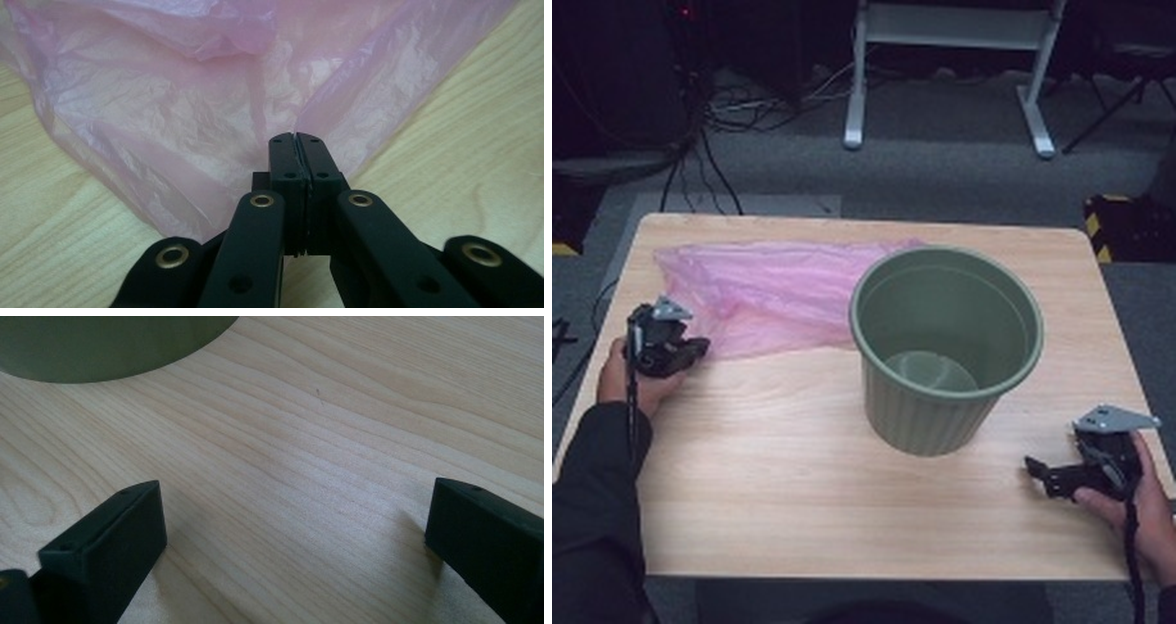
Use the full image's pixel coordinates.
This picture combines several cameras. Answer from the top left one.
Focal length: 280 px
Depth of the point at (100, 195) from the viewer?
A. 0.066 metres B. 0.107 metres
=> B
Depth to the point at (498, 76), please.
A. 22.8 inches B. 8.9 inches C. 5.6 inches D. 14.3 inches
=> C
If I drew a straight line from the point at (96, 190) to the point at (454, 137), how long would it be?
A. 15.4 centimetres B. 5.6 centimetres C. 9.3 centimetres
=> A
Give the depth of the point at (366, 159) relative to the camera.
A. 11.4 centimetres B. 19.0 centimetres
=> A
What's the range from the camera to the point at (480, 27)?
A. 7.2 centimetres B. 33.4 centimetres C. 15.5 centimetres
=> C
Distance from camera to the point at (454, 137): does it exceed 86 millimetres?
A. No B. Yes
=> B
